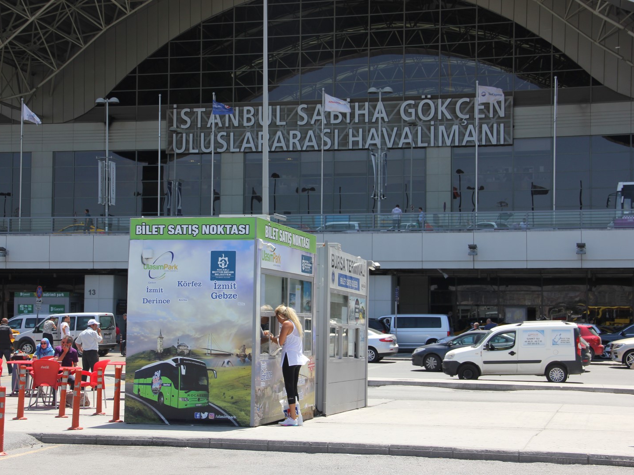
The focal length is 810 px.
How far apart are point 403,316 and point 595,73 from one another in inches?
740

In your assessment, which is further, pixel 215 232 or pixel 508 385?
pixel 508 385

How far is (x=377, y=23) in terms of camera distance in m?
46.3

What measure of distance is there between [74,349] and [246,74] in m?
33.2

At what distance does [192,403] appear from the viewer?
1159 centimetres

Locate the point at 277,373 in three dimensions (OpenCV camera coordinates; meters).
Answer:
(-0.60, 2.06, 12.23)

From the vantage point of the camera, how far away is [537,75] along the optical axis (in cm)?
4464

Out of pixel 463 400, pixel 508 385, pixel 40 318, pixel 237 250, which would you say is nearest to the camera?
pixel 237 250

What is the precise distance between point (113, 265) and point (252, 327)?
30.6m

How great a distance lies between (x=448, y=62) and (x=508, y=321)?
14681mm

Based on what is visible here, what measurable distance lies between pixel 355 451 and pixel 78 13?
4232 cm

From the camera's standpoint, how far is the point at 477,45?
148ft

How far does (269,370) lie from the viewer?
11.9 metres

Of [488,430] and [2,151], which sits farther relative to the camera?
[2,151]

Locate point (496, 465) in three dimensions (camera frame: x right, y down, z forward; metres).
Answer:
(2.04, 2.59, 9.26)

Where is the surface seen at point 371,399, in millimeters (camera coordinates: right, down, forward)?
(1186, 3541, 17729)

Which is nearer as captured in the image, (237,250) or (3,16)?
(237,250)

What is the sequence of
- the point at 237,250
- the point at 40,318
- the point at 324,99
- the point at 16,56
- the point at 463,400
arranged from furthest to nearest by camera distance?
the point at 16,56, the point at 324,99, the point at 40,318, the point at 463,400, the point at 237,250

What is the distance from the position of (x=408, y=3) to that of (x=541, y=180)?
41.0ft

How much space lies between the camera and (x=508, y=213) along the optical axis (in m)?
37.5

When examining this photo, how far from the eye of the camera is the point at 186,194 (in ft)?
155

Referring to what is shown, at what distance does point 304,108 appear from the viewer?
46.4 metres

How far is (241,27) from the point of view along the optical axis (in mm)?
47642
